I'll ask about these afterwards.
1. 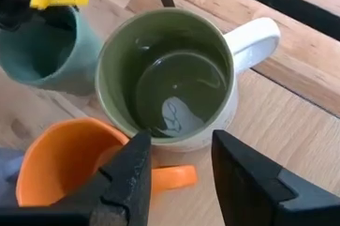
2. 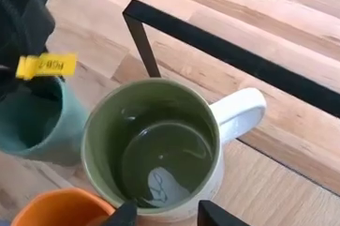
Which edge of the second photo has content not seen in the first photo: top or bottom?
Top.
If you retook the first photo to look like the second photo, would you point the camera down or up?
Up.
